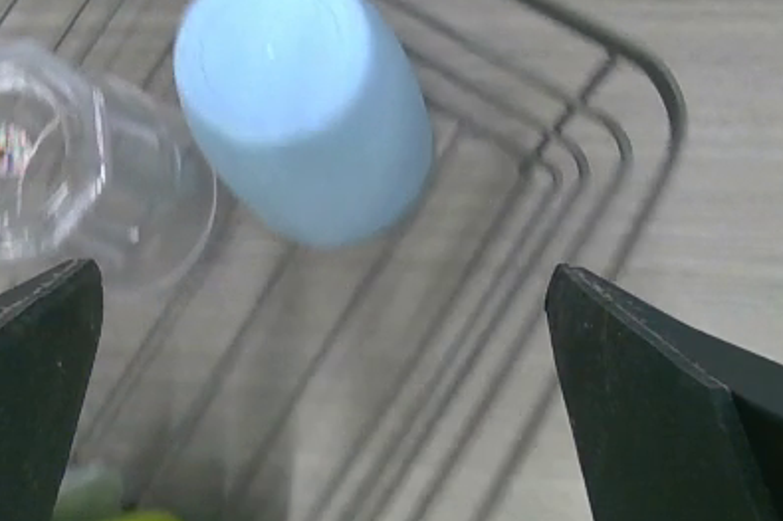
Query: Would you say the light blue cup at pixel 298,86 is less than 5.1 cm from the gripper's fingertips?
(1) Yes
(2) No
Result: 2
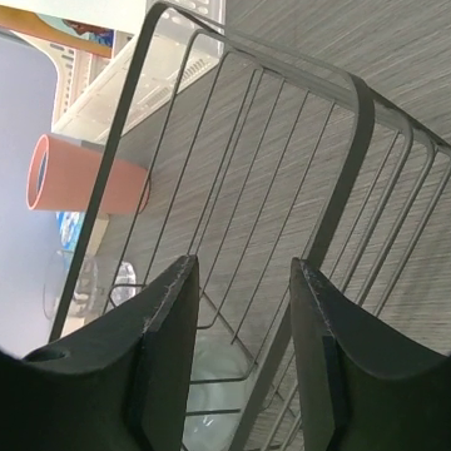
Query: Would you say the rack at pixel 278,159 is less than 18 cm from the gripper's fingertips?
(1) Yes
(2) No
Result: 2
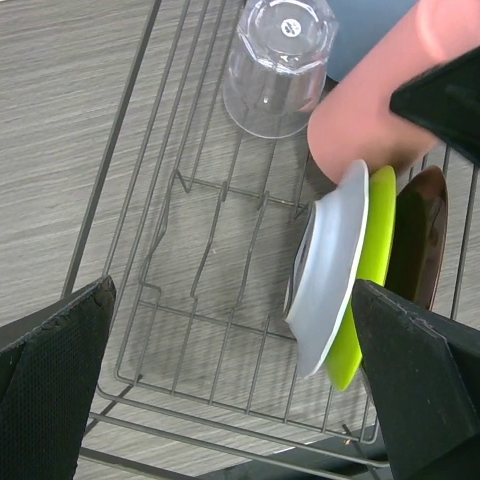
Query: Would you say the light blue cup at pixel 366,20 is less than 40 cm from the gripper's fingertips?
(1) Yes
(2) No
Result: 1
